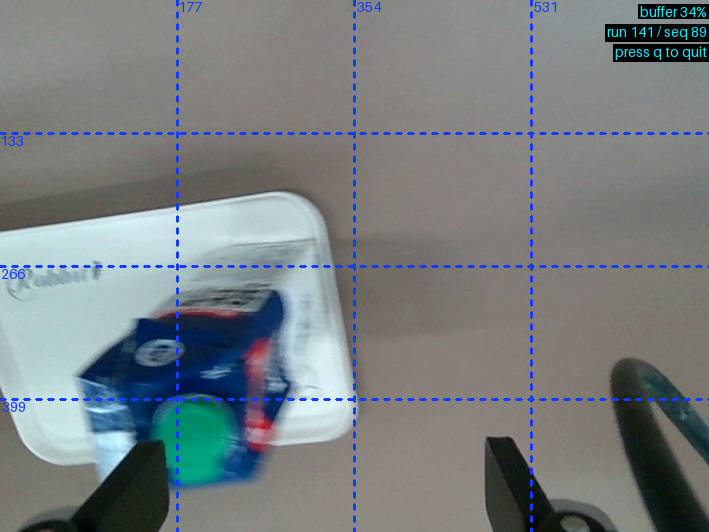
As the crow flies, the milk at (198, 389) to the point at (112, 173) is 25 centimetres.
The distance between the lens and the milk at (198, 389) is 24 centimetres.
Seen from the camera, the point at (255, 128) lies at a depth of 40 centimetres.
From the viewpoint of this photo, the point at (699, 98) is 37 centimetres away.
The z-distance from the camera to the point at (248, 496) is 51 centimetres.
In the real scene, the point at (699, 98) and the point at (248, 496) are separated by 50 centimetres, point to point.
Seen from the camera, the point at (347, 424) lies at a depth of 47 centimetres.
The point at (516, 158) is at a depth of 39 centimetres.
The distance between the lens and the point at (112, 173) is 42 centimetres.
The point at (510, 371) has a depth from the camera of 45 centimetres.
